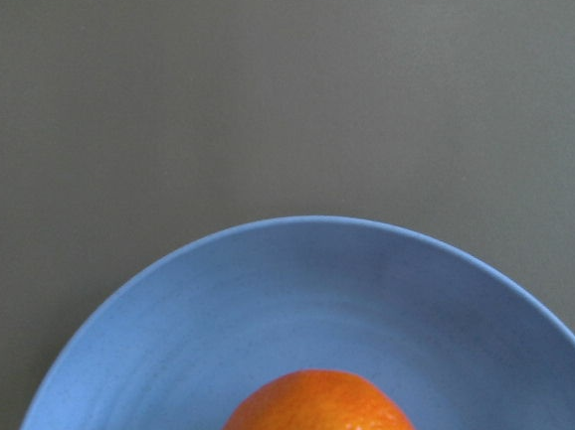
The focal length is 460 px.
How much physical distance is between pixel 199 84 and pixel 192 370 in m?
0.134

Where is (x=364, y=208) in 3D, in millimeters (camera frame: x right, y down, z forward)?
(34, -3, 206)

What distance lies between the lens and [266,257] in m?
0.183

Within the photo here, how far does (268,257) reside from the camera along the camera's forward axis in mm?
183

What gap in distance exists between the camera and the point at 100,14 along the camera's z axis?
23.9 centimetres

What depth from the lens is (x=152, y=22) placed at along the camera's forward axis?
235mm

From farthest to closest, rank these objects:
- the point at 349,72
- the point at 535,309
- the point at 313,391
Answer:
the point at 349,72
the point at 535,309
the point at 313,391

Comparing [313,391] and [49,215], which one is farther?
[49,215]

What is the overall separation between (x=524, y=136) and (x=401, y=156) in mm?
55

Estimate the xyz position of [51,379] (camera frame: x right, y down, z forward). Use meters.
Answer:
(-0.085, 0.060, 0.165)

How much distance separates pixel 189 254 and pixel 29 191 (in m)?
0.104

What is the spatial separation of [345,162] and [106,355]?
12.8cm

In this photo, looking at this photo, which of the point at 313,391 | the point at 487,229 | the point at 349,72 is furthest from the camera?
the point at 349,72

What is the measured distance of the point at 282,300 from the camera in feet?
0.623

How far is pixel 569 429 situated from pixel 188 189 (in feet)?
0.583

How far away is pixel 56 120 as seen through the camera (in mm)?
229

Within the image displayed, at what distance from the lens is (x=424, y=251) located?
0.173 m

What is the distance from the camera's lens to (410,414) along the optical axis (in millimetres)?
182

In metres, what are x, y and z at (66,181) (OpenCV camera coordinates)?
(-0.108, -0.016, 0.221)

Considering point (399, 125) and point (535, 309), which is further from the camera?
point (399, 125)

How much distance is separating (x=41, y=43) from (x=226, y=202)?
0.135 m

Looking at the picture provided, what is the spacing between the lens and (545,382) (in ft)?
0.549

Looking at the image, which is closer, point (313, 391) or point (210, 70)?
point (313, 391)
